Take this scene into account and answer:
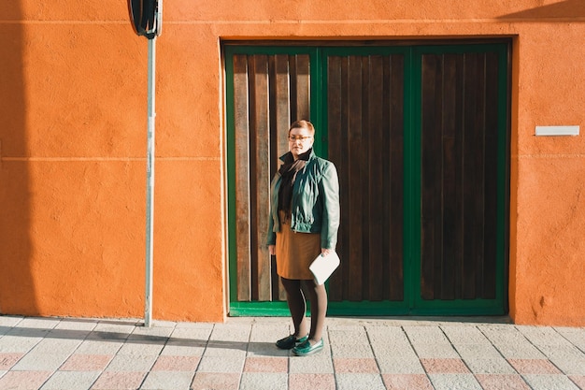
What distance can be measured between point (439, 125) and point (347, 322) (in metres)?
1.98

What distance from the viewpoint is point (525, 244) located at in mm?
6164

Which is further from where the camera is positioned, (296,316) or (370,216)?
(370,216)

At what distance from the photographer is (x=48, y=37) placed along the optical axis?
20.2 ft

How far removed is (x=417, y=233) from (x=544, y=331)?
4.54 ft

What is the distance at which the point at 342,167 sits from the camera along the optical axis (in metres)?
6.42

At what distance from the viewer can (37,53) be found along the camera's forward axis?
617 cm

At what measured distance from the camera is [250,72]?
6.36m

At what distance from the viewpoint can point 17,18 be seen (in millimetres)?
6137

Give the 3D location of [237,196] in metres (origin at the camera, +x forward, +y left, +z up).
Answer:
(6.44, 0.50, -0.02)

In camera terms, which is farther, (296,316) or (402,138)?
(402,138)

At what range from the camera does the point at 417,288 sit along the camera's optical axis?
256 inches

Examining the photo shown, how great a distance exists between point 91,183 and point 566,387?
4.19m

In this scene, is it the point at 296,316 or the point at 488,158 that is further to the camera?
the point at 488,158

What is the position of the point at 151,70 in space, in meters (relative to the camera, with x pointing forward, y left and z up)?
(5.77, 1.16, 1.03)

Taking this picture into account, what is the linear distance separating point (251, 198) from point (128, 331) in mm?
1609

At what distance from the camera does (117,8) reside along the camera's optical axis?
20.1 ft

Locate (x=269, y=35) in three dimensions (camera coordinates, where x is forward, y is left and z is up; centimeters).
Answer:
(609, 20, 140)

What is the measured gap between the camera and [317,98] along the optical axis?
636cm

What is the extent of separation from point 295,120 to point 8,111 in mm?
2556

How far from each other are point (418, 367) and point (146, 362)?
2007 millimetres
